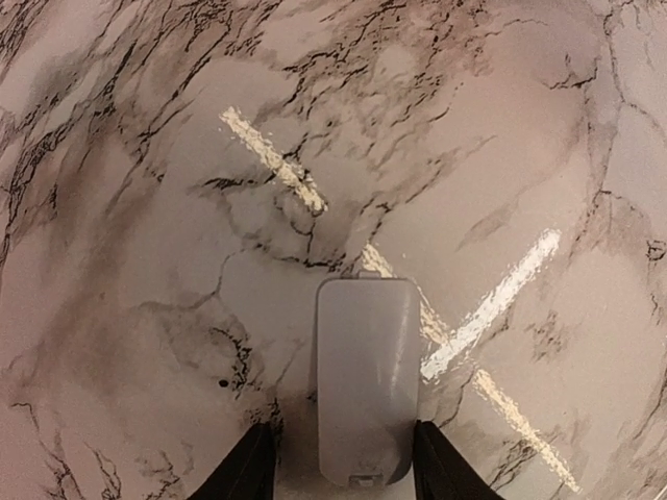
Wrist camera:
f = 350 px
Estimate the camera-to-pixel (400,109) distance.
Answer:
Maybe 3.6in.
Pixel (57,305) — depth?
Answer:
3.6in or so.
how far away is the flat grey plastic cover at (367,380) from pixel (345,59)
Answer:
Close to 3.6in.
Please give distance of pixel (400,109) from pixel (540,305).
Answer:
Looks like 2.8in.
